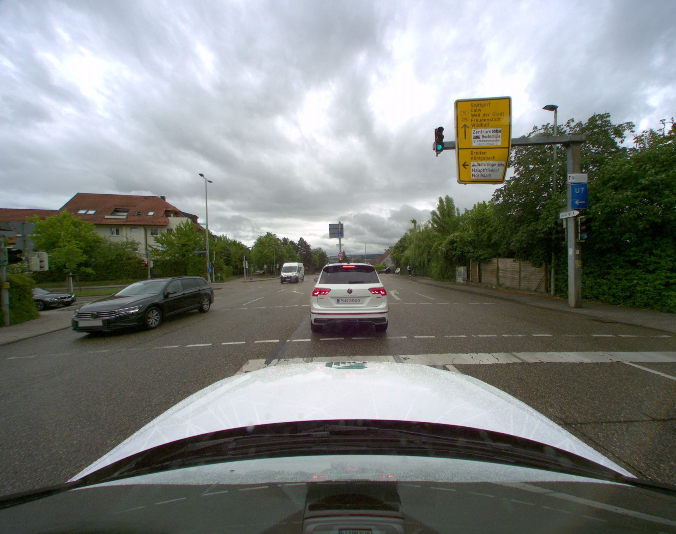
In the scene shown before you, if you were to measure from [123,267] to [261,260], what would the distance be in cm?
2883

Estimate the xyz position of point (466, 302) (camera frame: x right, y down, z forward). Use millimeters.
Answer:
(5278, 1569, 10774)

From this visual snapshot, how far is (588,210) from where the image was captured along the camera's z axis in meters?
8.68

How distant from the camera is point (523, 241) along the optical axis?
11492 millimetres

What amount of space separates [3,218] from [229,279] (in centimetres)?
3239

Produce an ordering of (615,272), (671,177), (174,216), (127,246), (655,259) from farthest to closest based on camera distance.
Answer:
(174,216) → (127,246) → (615,272) → (655,259) → (671,177)

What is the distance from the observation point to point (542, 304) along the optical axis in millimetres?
10312

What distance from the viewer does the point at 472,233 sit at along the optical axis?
18.2 metres

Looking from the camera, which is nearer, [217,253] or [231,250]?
[217,253]

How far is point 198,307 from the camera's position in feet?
31.5

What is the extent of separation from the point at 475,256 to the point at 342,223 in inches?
824

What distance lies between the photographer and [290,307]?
10294 mm

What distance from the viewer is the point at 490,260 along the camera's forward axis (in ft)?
56.5

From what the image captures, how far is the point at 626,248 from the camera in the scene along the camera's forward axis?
8839mm

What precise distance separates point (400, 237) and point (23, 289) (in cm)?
4526

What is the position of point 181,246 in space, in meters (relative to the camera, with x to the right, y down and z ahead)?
(-22.74, -2.60, 35.76)

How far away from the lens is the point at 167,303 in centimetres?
791

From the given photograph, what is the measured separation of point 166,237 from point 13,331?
1176 inches

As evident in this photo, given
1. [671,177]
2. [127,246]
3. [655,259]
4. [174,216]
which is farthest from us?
[174,216]

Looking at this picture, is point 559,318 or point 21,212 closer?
point 559,318

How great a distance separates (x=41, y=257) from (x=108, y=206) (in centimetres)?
3748

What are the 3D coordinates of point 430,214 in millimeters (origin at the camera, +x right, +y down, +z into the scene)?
(8664, -4938, 24813)

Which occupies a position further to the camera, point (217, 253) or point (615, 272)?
point (217, 253)
